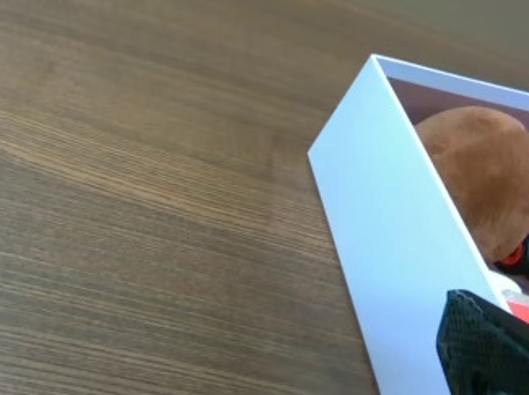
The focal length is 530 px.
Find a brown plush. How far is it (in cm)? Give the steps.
Location: (479, 145)
Opposite edges: (461, 108), (526, 233)
Apparent size = sqrt((526 - 461)**2 + (233 - 108)**2) = 141 px
Physical size ~ 8.2 cm
Depth = focal length * physical size / apparent size = 530 * 8.2 / 141 = 30.8 cm
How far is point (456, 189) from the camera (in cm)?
29.3
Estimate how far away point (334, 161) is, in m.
0.34
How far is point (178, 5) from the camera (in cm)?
48.0
